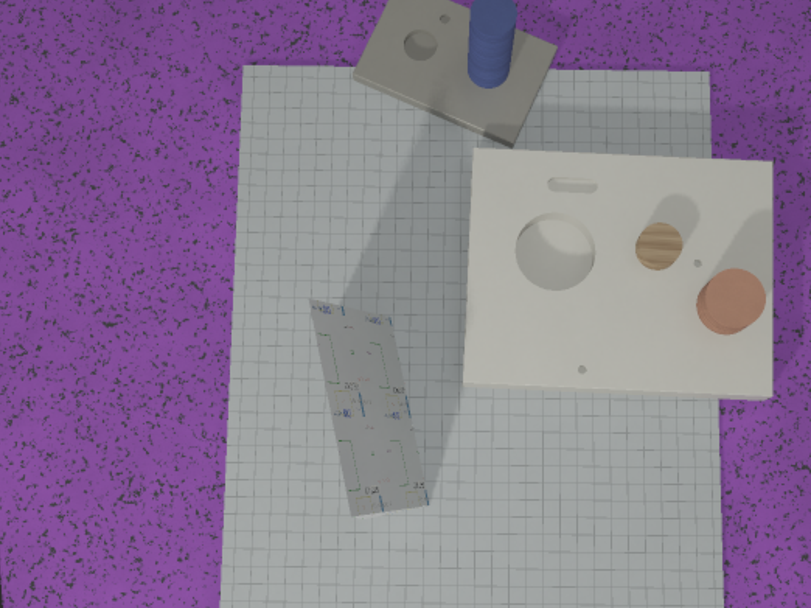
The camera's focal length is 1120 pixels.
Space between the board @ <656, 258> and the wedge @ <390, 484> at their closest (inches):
1.2
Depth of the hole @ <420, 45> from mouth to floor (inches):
0.2
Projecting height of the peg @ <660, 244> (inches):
0.4
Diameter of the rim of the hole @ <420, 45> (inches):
0.8
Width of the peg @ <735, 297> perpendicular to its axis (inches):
1.3
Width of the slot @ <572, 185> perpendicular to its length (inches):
0.3
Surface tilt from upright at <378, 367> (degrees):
23
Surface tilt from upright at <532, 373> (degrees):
90
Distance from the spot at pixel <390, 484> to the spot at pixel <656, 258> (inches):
7.4
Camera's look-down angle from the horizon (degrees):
78
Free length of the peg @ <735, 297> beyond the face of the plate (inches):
0.9
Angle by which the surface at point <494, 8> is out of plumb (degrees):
90
